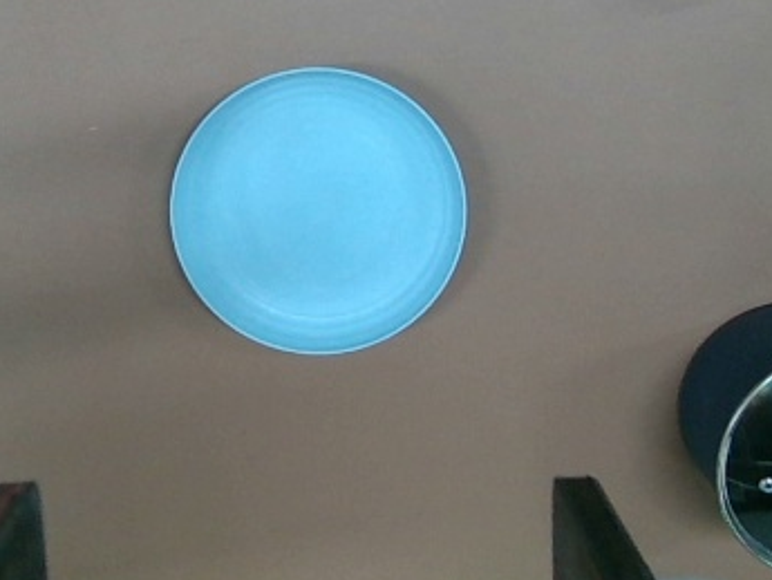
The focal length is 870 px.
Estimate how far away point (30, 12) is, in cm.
58.1
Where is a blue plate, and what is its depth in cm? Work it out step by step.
Pixel: (316, 200)
Edge pixels: (171, 210), (464, 210)
Apparent span = 464 − 171 = 293 px
True span ≈ 20.3 cm
Distance = focal length × true span / apparent span = 870 × 20.3 / 293 = 60.3 cm
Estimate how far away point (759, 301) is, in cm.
62.9
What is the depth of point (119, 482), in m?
0.66
